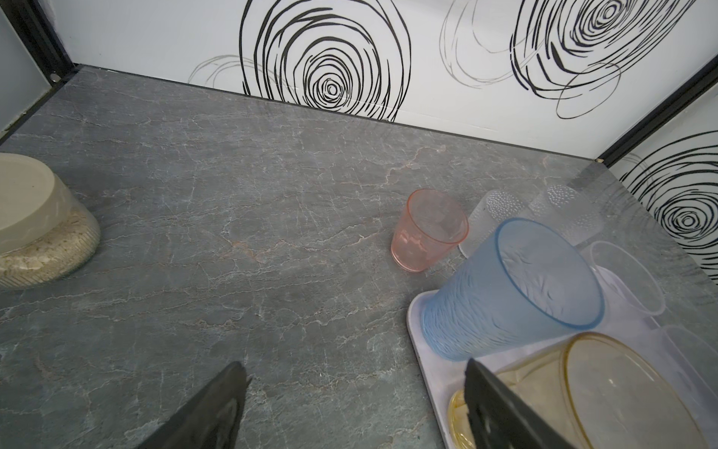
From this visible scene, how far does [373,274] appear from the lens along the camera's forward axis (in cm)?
31.0

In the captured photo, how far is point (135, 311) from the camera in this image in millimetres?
226

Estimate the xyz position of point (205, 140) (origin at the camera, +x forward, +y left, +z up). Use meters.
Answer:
(0.364, 0.221, 0.112)

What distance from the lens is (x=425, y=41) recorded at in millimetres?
466

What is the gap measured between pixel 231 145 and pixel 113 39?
0.268 m

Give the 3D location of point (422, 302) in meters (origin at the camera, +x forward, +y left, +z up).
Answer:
(0.292, -0.073, -0.083)

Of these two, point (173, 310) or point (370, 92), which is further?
point (370, 92)

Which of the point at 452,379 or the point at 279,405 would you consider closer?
the point at 279,405

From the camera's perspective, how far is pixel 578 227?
0.307 m

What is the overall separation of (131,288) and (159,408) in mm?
105

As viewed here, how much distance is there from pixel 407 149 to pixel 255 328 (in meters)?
0.381

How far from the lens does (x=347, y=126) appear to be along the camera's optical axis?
473 mm

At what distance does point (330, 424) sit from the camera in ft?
0.707

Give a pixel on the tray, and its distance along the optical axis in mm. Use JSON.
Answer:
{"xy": [424, 350], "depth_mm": 268}

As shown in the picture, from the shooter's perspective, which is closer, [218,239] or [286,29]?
[218,239]

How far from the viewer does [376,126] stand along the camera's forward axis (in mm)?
497

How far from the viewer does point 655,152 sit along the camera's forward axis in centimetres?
63.1

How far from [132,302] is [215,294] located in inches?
2.65

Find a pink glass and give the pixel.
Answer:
(427,228)
